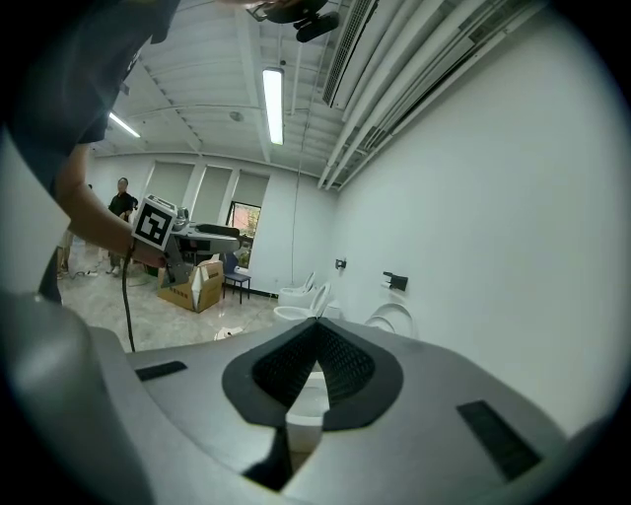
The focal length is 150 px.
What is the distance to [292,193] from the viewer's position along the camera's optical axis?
3241 mm

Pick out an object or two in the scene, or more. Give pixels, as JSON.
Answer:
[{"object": "toilet", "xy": [304, 406]}]

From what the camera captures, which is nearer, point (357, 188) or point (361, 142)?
point (361, 142)

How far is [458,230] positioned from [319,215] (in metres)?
2.843

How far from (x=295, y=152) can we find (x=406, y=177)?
242.1 cm

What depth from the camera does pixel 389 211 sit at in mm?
1347

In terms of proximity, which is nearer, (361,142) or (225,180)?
(361,142)

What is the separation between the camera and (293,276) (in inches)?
124.60

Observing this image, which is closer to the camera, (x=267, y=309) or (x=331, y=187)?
(x=267, y=309)

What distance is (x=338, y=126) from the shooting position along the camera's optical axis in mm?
1868

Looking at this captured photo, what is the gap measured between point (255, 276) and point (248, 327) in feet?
4.712

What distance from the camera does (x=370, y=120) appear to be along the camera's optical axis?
4.120 feet

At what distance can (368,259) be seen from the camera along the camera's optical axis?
5.092ft

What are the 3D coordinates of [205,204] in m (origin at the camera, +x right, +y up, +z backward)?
(-2.726, 1.001, -3.025)

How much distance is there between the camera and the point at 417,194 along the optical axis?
1010 mm

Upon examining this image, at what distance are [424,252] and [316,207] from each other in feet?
8.925

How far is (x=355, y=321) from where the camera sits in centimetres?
146.9

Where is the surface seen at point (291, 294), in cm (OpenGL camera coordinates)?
(-46.5, -80.1, -240.8)
